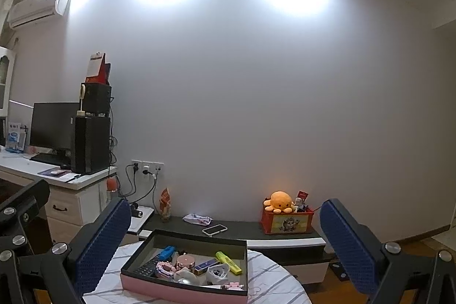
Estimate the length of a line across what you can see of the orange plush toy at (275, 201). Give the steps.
Real size: about 18.8 cm
Edge pixels: (263, 202), (292, 201)
Size in the image = sqrt((292 - 263)^2 + (202 - 201)^2) = 29 px
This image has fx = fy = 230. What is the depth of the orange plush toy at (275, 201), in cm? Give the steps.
Depth = focal length * real size / size in the image = 230 * 18.8 / 29 = 149.1 cm
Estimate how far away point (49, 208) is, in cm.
100.5
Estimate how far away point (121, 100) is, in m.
1.537
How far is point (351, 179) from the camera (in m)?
1.591
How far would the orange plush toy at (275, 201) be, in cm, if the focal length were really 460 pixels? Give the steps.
Depth = focal length * real size / size in the image = 460 * 18.8 / 29 = 298.2 cm
